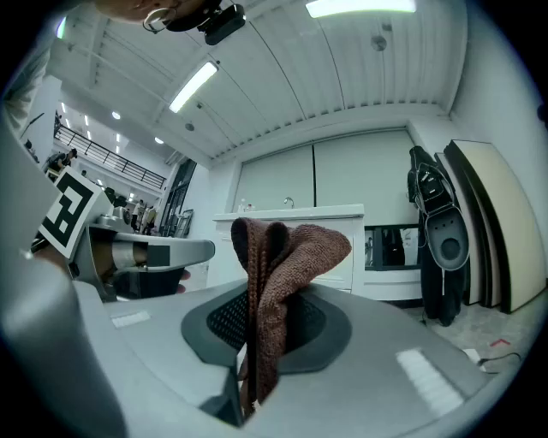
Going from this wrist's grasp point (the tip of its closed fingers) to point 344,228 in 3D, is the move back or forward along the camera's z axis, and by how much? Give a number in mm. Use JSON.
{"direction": "forward", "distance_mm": 434}

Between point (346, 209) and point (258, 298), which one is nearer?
point (258, 298)

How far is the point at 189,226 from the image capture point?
10.354 feet

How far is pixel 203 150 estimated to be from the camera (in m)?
3.035

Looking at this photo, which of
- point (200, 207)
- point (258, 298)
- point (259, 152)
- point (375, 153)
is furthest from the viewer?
point (200, 207)

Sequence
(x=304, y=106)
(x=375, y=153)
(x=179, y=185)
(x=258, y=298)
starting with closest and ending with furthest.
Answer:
1. (x=258, y=298)
2. (x=375, y=153)
3. (x=304, y=106)
4. (x=179, y=185)

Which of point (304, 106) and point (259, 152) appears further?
point (259, 152)

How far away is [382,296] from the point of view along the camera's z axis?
3.263ft

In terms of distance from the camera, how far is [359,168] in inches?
65.28

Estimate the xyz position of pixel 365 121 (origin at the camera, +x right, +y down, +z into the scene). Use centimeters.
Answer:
(150.5, -151.1, 157.8)

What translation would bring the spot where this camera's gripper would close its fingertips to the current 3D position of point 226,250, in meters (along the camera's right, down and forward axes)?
(-0.316, 0.198, 0.730)

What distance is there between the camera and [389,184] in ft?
4.518

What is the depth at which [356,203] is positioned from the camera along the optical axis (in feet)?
5.096

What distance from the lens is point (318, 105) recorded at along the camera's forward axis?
1.736 metres

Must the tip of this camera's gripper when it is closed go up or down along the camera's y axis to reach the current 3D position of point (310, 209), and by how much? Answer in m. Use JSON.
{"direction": "up", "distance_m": 0.075}

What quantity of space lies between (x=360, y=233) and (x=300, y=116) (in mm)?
2428

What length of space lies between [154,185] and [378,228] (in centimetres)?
810.6

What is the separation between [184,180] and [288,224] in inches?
215.39

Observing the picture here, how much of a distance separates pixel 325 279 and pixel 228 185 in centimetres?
274.7

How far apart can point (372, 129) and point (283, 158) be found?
1.729 metres

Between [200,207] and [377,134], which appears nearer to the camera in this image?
[377,134]

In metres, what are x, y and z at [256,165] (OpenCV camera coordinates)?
(-0.390, -1.101, 2.819)

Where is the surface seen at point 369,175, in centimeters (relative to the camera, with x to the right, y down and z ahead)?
(137.0, -54.3, 155.3)

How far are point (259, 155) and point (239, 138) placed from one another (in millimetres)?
631

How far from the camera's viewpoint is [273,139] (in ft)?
7.869

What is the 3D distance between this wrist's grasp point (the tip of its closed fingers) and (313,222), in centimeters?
55.4

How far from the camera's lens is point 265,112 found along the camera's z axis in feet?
6.549
